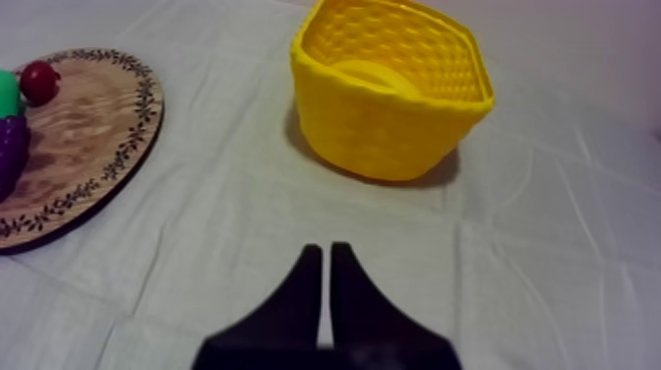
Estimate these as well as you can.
I need to know which is nearer the camera, the yellow basket at (392, 148) or point (516, 147).
The yellow basket at (392, 148).
Of point (279, 219) and point (630, 131), which one is farther from the camera?
Point (630, 131).
Give me the direct distance from the yellow basket at (392, 148) to point (427, 130). Use mm.
35 millimetres.
